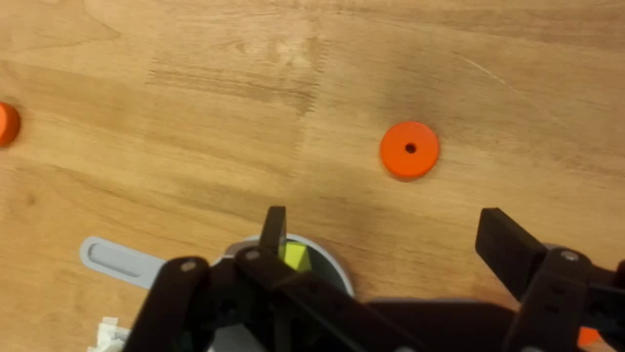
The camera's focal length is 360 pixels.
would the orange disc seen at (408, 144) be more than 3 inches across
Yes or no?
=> no
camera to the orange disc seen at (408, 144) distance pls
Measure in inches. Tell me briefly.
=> The depth of the orange disc seen at (408, 144) is 9 inches.
